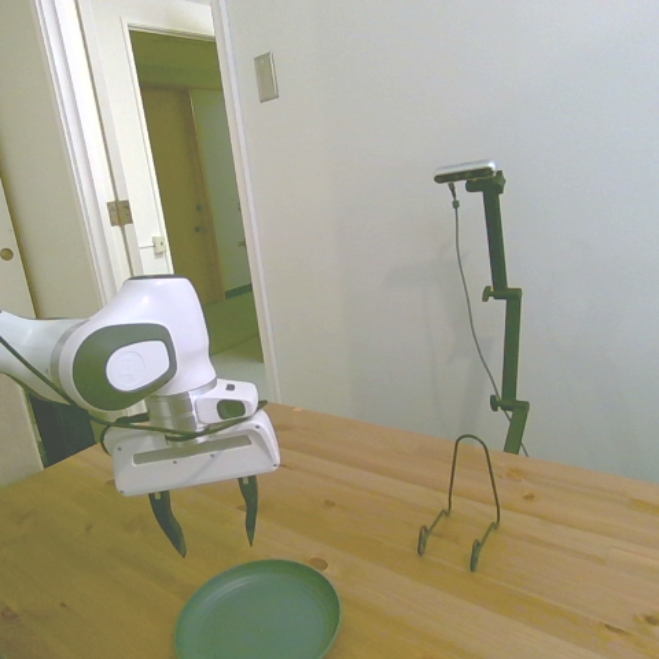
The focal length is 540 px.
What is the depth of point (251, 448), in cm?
64.1
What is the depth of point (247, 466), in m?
0.645
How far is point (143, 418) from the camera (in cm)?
64.2
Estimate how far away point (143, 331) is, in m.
0.546
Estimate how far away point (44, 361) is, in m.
0.554
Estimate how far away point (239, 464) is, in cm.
64.4
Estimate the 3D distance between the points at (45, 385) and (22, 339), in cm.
6.0
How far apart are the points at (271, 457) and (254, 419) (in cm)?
5.5
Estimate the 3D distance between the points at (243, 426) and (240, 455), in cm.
4.0
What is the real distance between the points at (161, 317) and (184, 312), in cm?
2.8
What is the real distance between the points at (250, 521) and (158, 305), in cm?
29.0
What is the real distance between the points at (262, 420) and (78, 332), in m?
0.224
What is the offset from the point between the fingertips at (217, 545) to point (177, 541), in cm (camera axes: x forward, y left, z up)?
-1.5, 4.7, 1.1
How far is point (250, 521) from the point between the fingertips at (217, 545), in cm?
5.9
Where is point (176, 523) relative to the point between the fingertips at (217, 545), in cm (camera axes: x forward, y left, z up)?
-2.0, 4.7, 3.5
